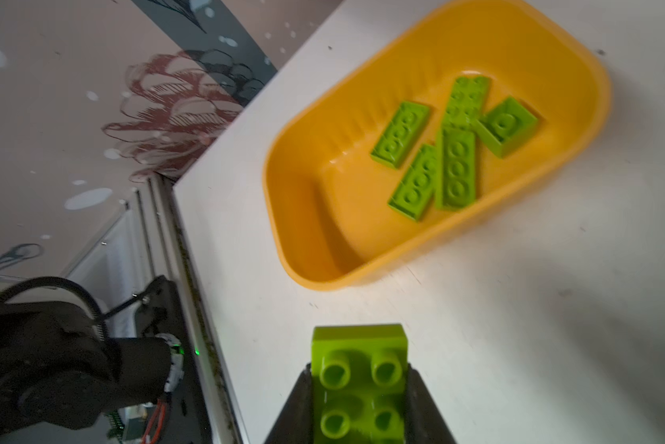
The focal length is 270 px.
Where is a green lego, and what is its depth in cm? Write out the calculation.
Position in the image: (391, 150)
Edges: (382, 164), (419, 104)
Size in the image = √((419 - 382)² + (164 - 104)²) = 70 px
True size ≈ 6.9 cm
Distance from the camera = focal length · true size / size in the image = 270 · 6.9 / 70 = 26.6 cm
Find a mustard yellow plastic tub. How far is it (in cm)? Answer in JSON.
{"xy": [341, 236], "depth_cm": 27.0}
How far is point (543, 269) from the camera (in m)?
0.195
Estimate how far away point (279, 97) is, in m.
0.385
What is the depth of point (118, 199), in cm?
46.5
